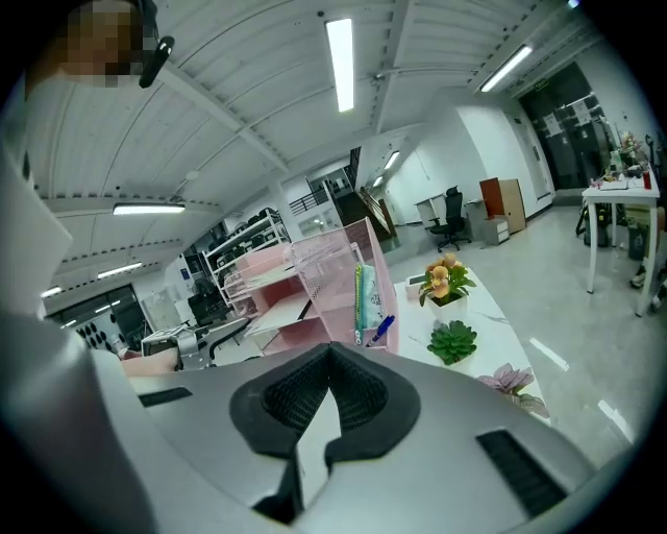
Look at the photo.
Relative to the camera, the spot at (289, 128) sits at a depth of 1.97 m.
Relative to the camera, the spot at (236, 342) sits at a depth of 2.38 m.
The estimated depth of the spot at (451, 293) from the camera is 0.28 m.
The distance of the spot at (430, 201) from the spot at (271, 175) is about 3.66 m.
distance from the spot at (236, 342) to the spot at (444, 164) is roughly 5.41 m
From the camera, the spot at (430, 201) is more distant than the spot at (391, 135) by 0.52 m.
